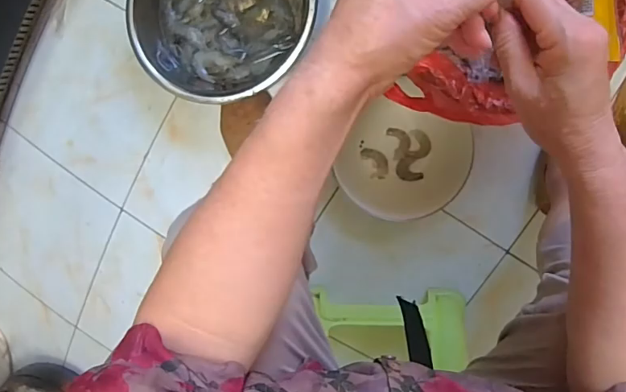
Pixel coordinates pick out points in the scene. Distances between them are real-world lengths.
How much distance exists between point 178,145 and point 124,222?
0.602 ft

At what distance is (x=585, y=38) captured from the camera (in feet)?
0.760

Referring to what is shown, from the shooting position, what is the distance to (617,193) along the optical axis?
0.859 feet

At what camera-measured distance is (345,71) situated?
9.61 inches

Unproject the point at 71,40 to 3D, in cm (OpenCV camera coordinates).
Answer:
(-43.0, -26.5, 76.5)

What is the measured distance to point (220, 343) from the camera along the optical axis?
29.4 centimetres

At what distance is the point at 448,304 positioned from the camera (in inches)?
31.05

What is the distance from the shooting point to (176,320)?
28.5cm

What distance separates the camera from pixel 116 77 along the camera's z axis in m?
0.781

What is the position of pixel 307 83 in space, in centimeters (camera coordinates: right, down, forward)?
(-0.4, -5.7, 25.1)

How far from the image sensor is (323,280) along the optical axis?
0.839m

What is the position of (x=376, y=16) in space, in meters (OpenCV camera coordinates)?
(0.030, -0.089, 0.232)

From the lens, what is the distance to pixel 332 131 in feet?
0.868
